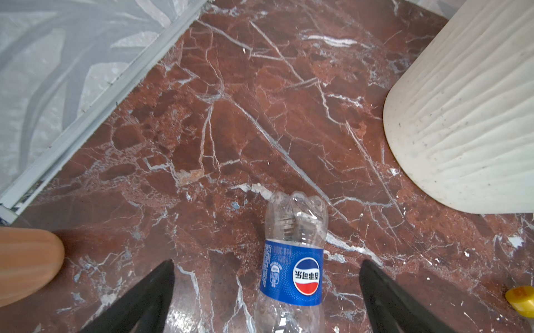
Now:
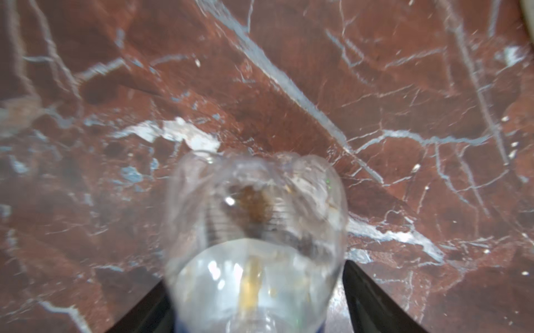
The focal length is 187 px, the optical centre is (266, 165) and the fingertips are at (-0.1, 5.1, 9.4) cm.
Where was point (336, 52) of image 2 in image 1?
[322, 164]
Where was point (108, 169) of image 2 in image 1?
[225, 201]
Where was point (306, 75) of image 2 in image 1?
[311, 172]
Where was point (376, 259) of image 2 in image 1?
[348, 261]
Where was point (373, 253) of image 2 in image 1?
[346, 257]
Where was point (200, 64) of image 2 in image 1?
[269, 164]
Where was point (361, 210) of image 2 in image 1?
[338, 233]
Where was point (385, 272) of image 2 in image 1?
[354, 269]
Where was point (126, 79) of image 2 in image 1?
[240, 166]
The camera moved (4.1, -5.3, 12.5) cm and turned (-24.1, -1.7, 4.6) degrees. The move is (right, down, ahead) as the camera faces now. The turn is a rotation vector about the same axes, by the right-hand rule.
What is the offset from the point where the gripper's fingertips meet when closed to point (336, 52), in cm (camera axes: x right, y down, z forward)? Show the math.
Match in image 1: (322, 164)
Lens distortion: small, but non-square pixels can throw off triangulation
Depth by eye ≈ 10.0 cm
Right of the camera ≈ 3.8 cm
Down from the camera ≈ -5.7 cm
Offset = (right, down, depth) - fingertips = (3.8, -5.7, 10.0) - (-0.1, 5.1, 9.4) = (3.9, -10.8, 0.6) cm
Between the fingers? no
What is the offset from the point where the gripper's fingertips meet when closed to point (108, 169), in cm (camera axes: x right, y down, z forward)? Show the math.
Match in image 1: (225, 201)
Lens distortion: small
Without the rotation = (225, 201) rotated by (24.1, 1.7, -4.6) degrees = (230, 124)
Disparity in x = 230 - 108 = 122 px
Pixels from centre = 230 - 266 = -36 px
Depth = (focal length * move right - pixels from centre * move ahead) / disparity = (187 * 4.1 - (-36) * 12.5) / 122 = (766.7 - (-450)) / 122 = 1216.7 / 122 = 10.0 cm
Right of the camera = (x - centre x) * depth / focal length = (108 - 266) * 10.0 / 187 = -8.4 cm
Down from the camera = (y - centre y) * depth / focal length = (169 - 165) * 10.0 / 187 = 0.2 cm
Offset = (right, down, depth) - fingertips = (-8.4, 0.2, 10.0) - (-0.1, 5.1, 9.4) = (-8.3, -4.9, 0.6) cm
Between the fingers? no
